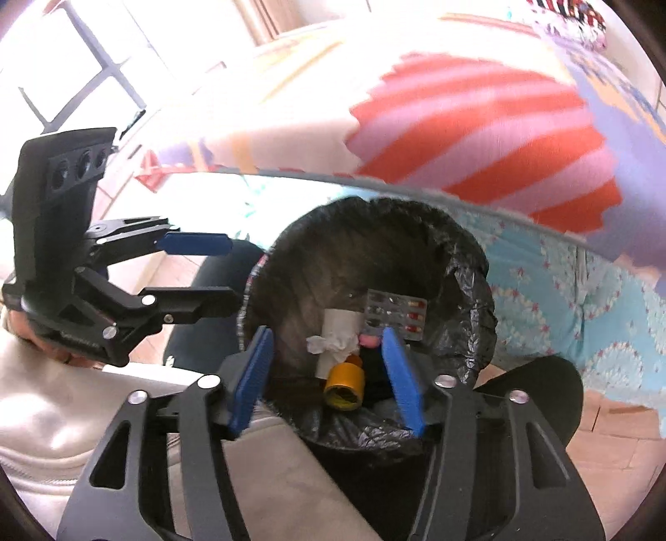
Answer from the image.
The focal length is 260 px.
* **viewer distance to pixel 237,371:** 3.3 inches
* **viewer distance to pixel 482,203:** 5.5 inches
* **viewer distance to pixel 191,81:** 42.0 inches
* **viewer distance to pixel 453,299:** 8.5 inches
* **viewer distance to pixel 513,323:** 11.4 inches
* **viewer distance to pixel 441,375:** 3.1 inches
